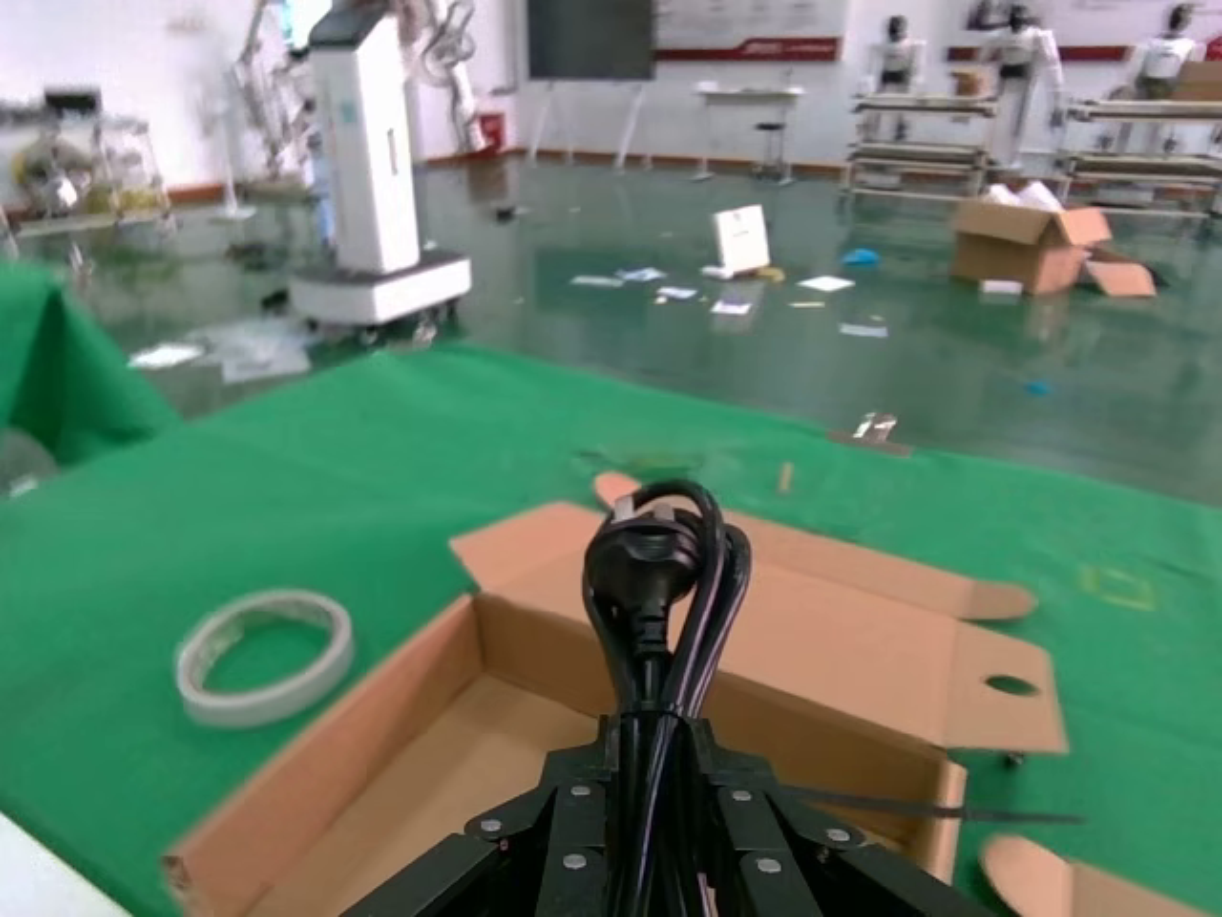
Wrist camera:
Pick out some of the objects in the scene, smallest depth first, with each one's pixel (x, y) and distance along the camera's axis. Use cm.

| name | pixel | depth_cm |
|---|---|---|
| open cardboard box | [846, 688] | 34.2 |
| white tape roll | [224, 627] | 43.1 |
| white paper sheet | [168, 354] | 282.6 |
| white mobile robot base | [380, 276] | 295.8 |
| open cardboard box | [1043, 251] | 363.2 |
| white humanoid robot | [1022, 52] | 573.8 |
| white humanoid robot | [896, 63] | 609.2 |
| white small table | [785, 98] | 682.7 |

